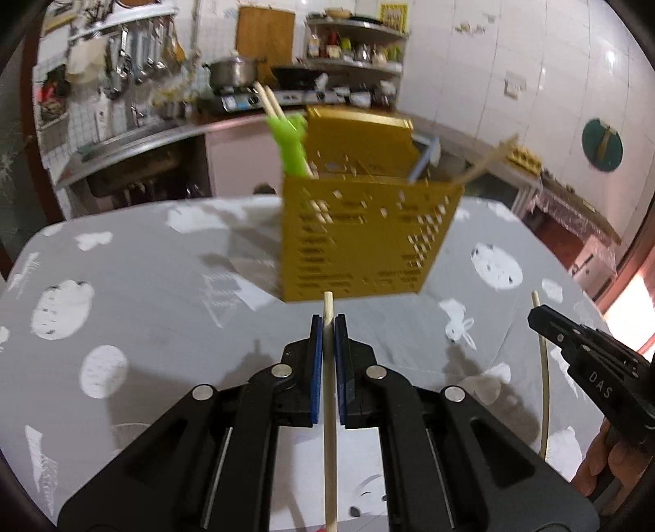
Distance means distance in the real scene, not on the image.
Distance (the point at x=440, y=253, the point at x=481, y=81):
1643 millimetres.
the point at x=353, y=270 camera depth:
227 millimetres.
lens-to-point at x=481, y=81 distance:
1106 millimetres.
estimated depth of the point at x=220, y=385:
168 millimetres.
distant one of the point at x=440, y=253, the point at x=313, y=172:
The point at x=440, y=253.
